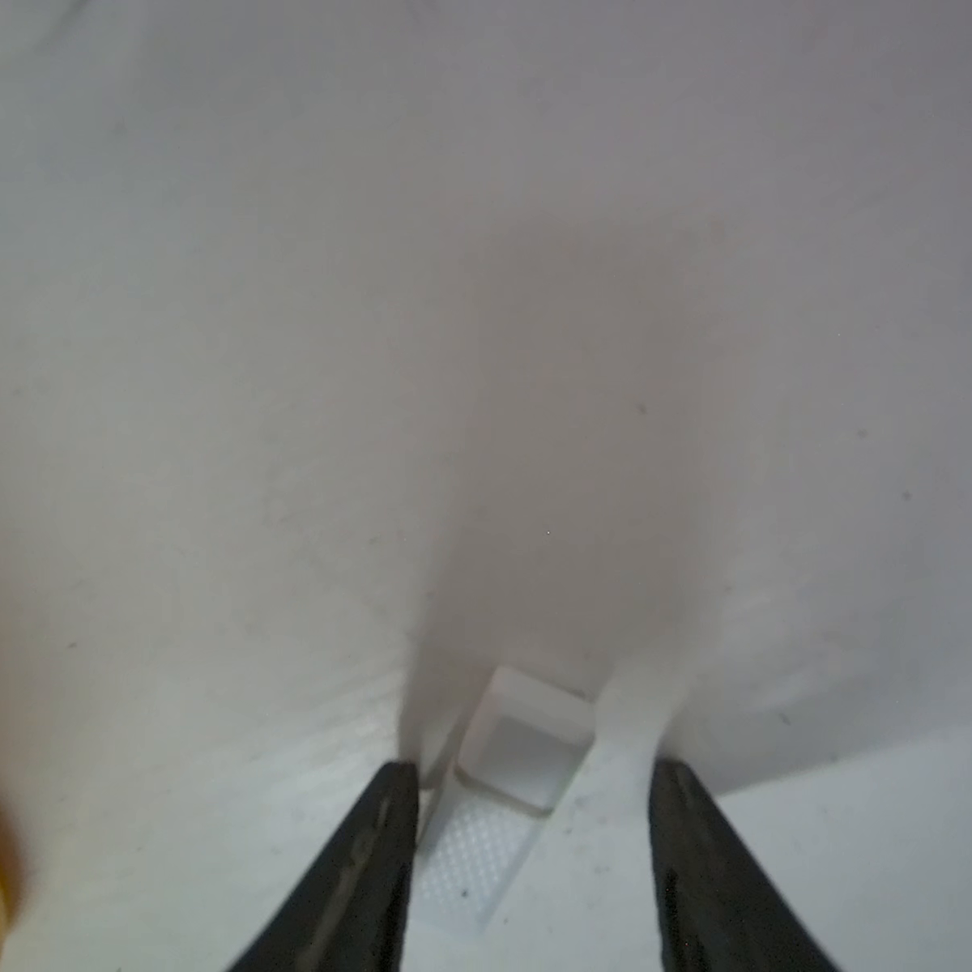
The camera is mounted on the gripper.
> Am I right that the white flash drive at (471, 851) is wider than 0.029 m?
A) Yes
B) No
B
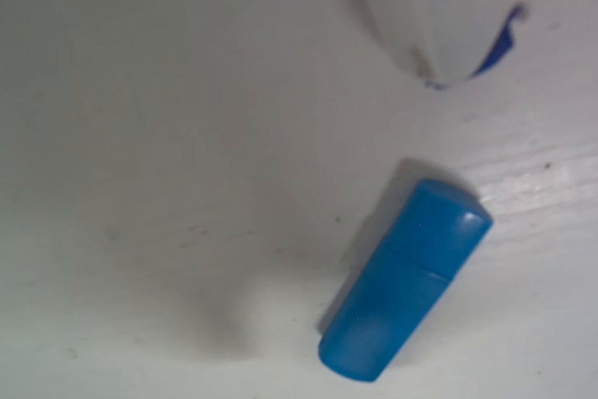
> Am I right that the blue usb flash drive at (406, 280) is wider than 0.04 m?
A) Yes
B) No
B
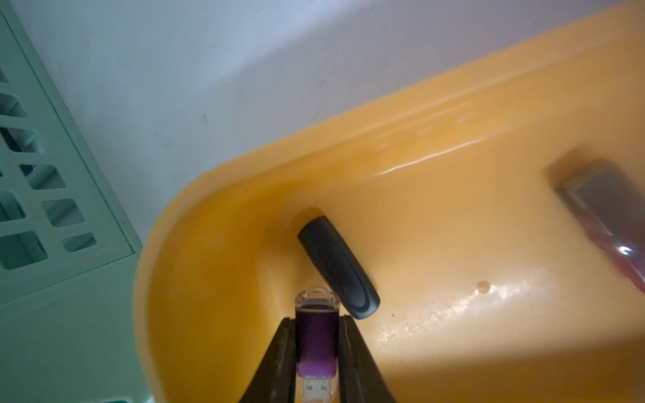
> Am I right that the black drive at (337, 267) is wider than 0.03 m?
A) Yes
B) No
B
